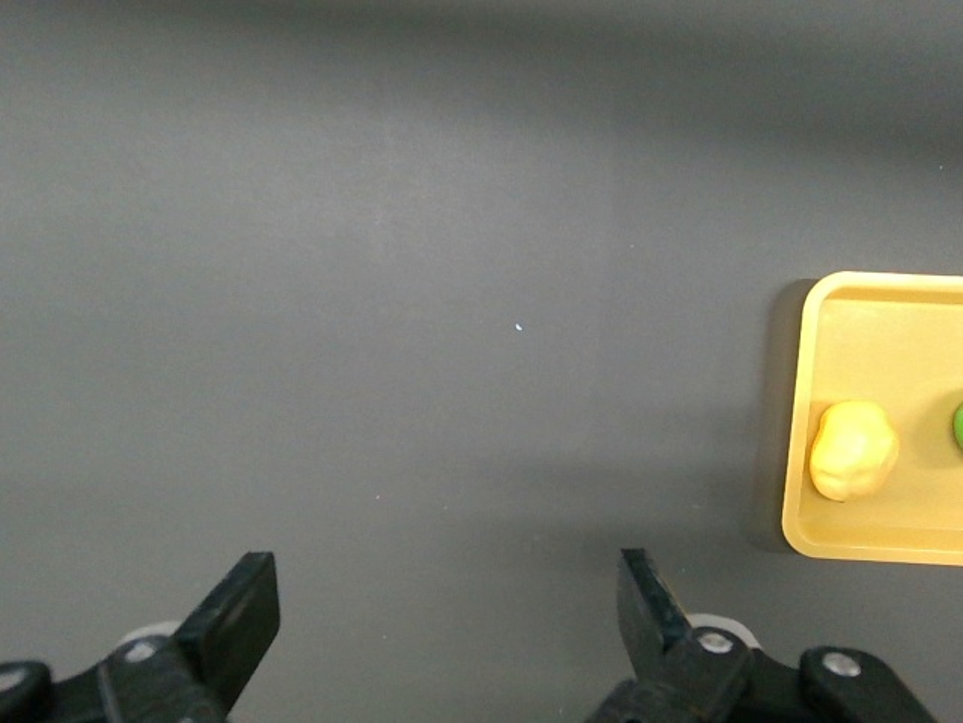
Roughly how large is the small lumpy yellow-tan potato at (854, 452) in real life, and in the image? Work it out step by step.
Real span ~ 8.5 cm
Edge pixels: (854, 401), (854, 497)
Span in pixels = 497 - 401 = 96 px
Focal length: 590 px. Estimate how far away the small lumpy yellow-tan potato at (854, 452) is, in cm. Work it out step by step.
Distance from the camera = focal length * real span / span in pixels = 590 * 8.5 / 96 = 52.2 cm
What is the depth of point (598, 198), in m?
0.538
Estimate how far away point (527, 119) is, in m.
0.533
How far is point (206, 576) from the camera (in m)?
0.585
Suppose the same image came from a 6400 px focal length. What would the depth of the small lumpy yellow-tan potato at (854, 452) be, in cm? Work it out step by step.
Distance from the camera = focal length * real span / span in pixels = 6400 * 8.5 / 96 = 566.7 cm
